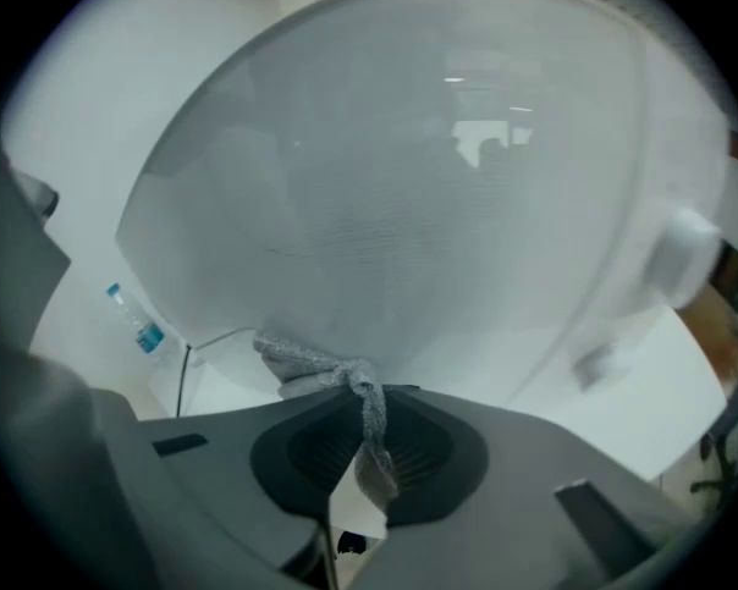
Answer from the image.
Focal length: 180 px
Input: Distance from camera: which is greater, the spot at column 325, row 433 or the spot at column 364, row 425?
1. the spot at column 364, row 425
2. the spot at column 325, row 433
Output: 1
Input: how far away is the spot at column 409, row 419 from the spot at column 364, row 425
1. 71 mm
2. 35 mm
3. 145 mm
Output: 2
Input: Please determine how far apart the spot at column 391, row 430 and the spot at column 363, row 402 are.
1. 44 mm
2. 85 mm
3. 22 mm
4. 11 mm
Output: 3
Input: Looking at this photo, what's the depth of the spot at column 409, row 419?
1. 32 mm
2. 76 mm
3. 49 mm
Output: 2
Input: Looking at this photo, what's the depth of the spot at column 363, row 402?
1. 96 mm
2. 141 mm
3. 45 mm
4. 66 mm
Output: 1
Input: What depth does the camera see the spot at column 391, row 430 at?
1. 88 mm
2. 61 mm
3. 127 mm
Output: 1
